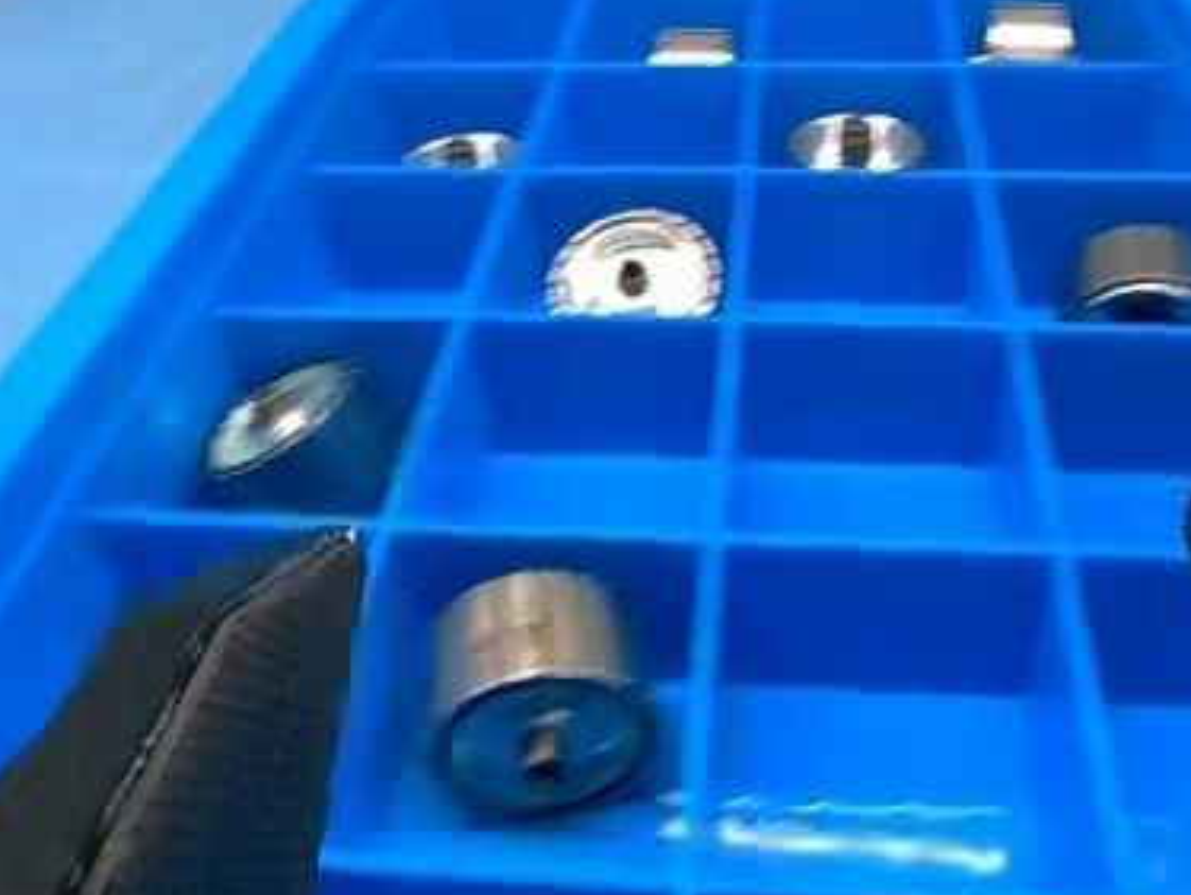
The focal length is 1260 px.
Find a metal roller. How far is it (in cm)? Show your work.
Pixel: (546, 724)
Edges: (544, 571), (544, 813)
Span in pixels = 813 - 571 = 242 px
Physical span ~ 3.9 cm
Depth = focal length * physical span / span in pixels = 1260 * 3.9 / 242 = 20.3 cm
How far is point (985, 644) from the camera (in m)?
0.21
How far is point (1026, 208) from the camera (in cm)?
27.8
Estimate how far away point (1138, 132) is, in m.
0.32
